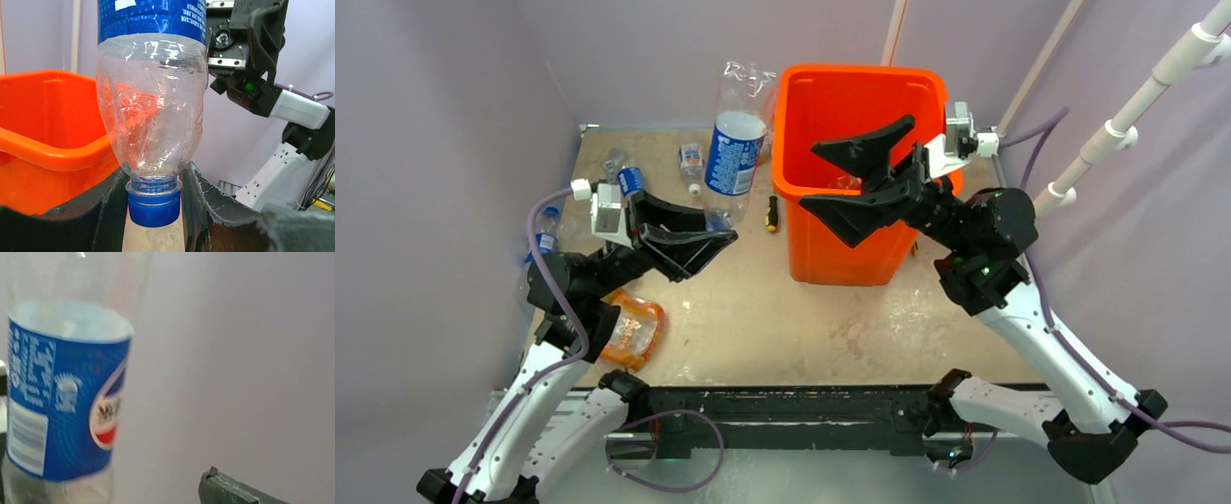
Which is further into the scene, the held bottle @ (x=68, y=393) or the point at (x=168, y=373)?
Answer:
point at (x=168, y=373)
Which sits in front relative to the camera, the point at (x=334, y=437) or the point at (x=195, y=385)?
Answer:
point at (x=195, y=385)
Find the depth of the point at (x=312, y=331). Use mm. Digits only.
Answer:
812
Give me the depth of the point at (x=157, y=410). Use mm. Digits only.
Answer:
741
Does the point at (x=169, y=357) sit beyond the 910 mm mark from the camera?
Answer:
no
Has the point at (x=195, y=470) got more than 400 mm of space between it and the camera?
Answer:
yes
